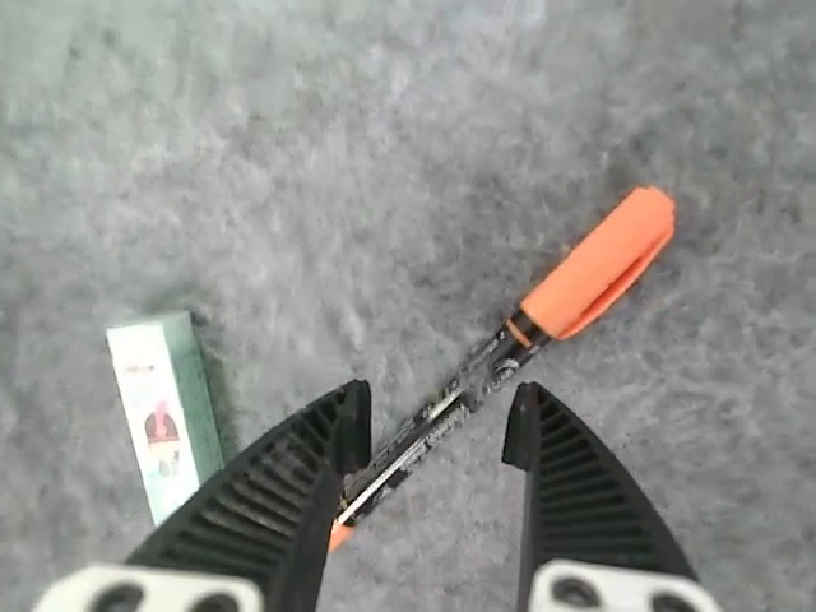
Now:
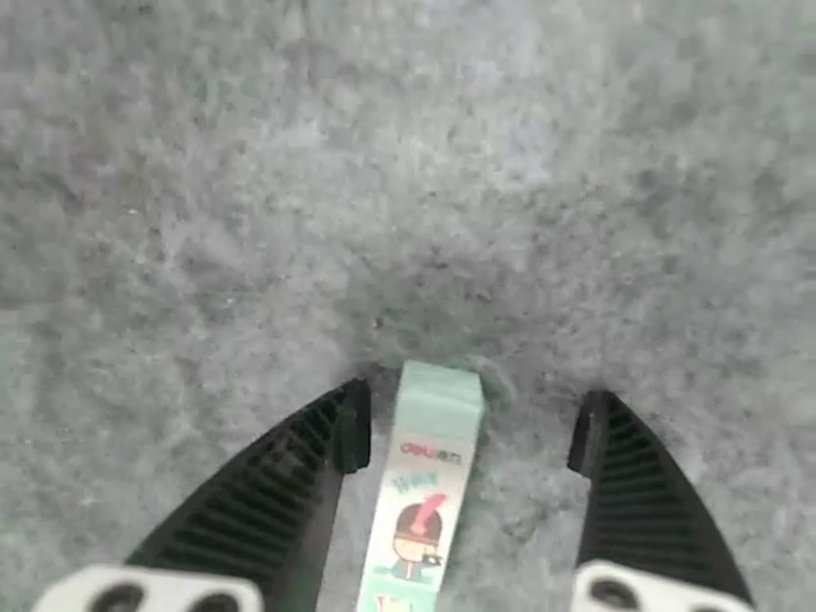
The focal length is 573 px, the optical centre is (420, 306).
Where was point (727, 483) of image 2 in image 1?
[396, 336]
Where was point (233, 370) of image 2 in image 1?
[31, 375]
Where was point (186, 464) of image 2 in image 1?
[26, 458]
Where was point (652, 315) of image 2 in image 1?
[286, 231]
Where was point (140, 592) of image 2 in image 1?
on the gripper
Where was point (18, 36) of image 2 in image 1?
out of view
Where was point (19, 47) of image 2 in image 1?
out of view
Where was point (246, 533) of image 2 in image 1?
on the gripper
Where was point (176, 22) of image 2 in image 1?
out of view
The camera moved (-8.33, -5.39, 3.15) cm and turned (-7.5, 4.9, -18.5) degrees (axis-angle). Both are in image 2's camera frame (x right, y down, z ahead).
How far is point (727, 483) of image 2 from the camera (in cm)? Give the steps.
Match in image 1: (396, 336)
Lens distortion: small
With the camera's turn undone = (396, 336) rotated by (7.5, -4.9, 18.5) degrees = (351, 245)
Shift in x = 351 - 727 = -376 px
Pixels from centre = 351 - 420 = -69 px
Depth = (focal length · move right - pixels from centre · move ahead) / shift = (573 · (-8.33) - (-69) · 3.15) / (-376) = (-4773.09 - (-217.35)) / (-376) = -4555.74 / (-376) = 12.1 cm
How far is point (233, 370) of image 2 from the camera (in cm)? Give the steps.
Match in image 1: (31, 375)
Lens distortion: small
With the camera's turn undone = (31, 375) rotated by (7.5, -4.9, 18.5) degrees = (-37, 159)
Shift in x = -37 - 233 = -270 px
Pixels from centre = -37 - 420 = -457 px
Depth = (focal length · move right - pixels from centre · move ahead) / shift = (573 · (-8.33) - (-457) · 3.15) / (-270) = (-4773.09 - (-1439.55)) / (-270) = -3333.54 / (-270) = 12.3 cm
